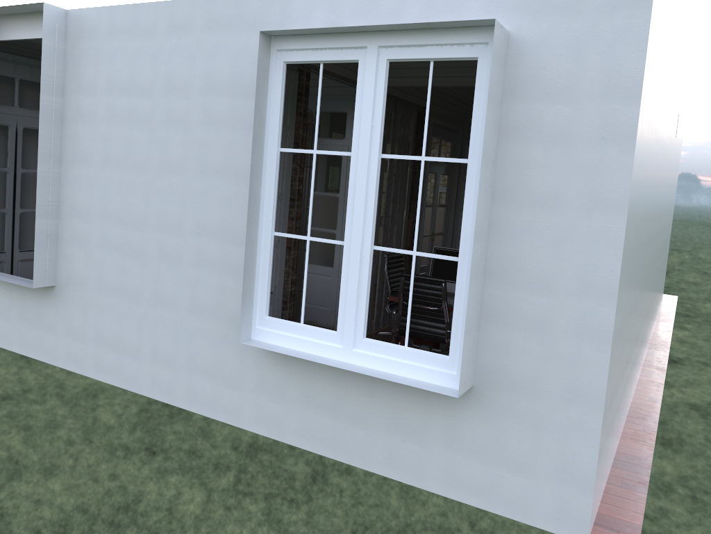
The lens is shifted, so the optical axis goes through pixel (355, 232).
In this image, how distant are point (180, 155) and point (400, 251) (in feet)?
6.35

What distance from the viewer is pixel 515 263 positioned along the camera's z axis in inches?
133

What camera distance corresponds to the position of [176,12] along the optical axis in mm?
4512

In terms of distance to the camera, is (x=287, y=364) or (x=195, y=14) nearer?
(x=287, y=364)

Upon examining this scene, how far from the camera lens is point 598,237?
10.4ft

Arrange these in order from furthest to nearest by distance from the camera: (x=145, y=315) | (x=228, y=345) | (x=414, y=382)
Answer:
1. (x=145, y=315)
2. (x=228, y=345)
3. (x=414, y=382)

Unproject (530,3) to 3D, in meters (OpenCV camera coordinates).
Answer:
(0.94, -1.22, 3.30)

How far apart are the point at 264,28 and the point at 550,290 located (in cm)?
250

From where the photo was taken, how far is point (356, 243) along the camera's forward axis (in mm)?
3702

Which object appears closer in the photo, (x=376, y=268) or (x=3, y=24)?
(x=3, y=24)

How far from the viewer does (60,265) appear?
17.2ft

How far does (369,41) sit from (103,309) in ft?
10.1

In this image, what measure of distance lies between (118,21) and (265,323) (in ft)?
8.79

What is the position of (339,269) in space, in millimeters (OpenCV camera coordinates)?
(-192, 434, 7250)

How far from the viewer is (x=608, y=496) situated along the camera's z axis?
12.4 ft

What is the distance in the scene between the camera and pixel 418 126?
7.80 meters

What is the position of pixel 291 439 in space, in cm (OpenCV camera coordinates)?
(-43, 140, 415)

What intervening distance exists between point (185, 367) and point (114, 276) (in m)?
0.99

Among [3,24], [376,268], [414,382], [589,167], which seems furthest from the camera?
[376,268]

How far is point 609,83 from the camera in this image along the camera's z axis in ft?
10.2

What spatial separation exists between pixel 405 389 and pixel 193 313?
1.74 metres

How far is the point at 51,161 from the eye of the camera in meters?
5.13

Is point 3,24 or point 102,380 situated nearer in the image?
point 102,380
